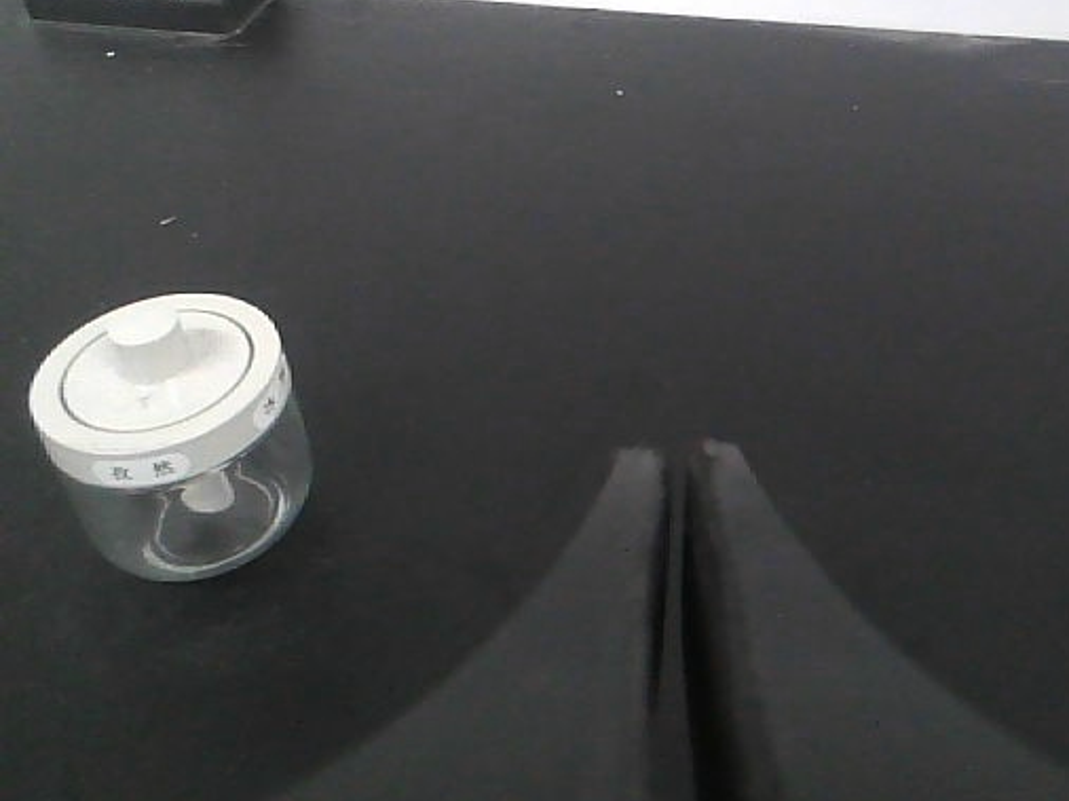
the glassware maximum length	104 mm.
